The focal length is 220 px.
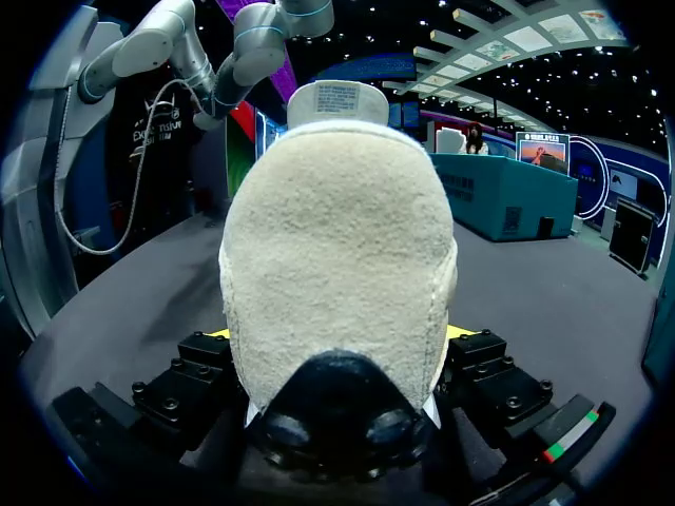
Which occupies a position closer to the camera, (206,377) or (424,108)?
(206,377)

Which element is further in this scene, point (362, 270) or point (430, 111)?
point (430, 111)

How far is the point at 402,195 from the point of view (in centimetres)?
5.3

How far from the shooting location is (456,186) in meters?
0.42

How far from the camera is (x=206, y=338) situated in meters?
0.07

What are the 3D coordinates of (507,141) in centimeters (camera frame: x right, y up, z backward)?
(582.6, 353.0, -566.9)

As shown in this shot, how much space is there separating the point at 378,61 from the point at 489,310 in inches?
305.60

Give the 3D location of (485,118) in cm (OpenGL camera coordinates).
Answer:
(519.0, 446.8, -593.8)

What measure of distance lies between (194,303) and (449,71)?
8332mm

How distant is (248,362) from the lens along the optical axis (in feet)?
0.17

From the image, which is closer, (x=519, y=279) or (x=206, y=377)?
(x=206, y=377)

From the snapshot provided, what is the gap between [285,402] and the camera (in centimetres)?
4.5

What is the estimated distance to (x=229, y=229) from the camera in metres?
0.06

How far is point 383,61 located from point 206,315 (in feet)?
25.61

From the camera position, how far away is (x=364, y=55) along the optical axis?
5.25 meters

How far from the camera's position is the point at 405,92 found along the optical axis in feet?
20.19

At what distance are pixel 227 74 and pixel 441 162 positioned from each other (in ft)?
1.68

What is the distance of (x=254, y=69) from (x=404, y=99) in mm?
7725

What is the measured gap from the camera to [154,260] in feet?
0.80

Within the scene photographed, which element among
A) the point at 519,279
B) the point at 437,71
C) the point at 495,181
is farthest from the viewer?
the point at 437,71

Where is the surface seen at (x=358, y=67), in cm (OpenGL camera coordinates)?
(50.7, 550.1, -548.7)

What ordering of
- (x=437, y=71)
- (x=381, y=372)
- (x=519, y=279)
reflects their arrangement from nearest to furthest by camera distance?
(x=381, y=372) → (x=519, y=279) → (x=437, y=71)

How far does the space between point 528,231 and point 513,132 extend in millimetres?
9092
